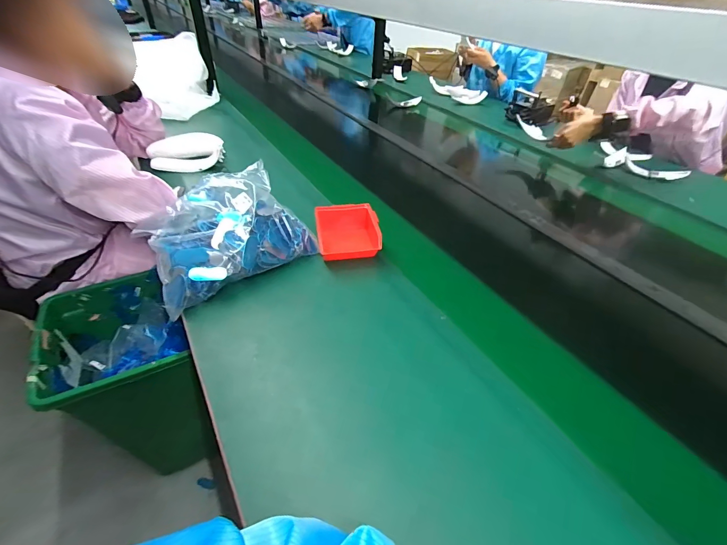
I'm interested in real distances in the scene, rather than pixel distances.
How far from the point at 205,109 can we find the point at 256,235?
1.075 metres

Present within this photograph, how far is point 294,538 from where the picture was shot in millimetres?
291

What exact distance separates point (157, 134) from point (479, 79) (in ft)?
5.577

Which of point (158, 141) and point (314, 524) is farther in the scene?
point (158, 141)

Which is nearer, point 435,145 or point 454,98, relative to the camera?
point 454,98

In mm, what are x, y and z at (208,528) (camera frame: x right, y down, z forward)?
(-125, 207, 269)

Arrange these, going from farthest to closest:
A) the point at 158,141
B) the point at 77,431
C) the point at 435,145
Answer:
the point at 435,145 → the point at 77,431 → the point at 158,141

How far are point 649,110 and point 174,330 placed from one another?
144.7 cm

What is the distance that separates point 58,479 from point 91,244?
0.792m

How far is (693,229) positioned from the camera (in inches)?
40.83

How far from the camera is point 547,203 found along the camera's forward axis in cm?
124.9

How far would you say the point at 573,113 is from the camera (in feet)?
4.228

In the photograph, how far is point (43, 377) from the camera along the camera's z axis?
68.0 cm

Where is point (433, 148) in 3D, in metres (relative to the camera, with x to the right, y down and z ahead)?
(0.448, -0.795, 2.133)

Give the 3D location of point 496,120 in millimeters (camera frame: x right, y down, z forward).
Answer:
(640, -732, 1599)

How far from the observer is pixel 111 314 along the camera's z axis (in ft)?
2.973

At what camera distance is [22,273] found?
0.815 m

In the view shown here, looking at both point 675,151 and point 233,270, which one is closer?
point 233,270

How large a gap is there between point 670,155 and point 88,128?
1.729m

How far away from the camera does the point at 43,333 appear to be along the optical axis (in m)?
0.749

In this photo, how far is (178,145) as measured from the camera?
1036mm

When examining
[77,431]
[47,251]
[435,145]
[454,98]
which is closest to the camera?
[47,251]

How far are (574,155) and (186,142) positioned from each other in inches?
58.28
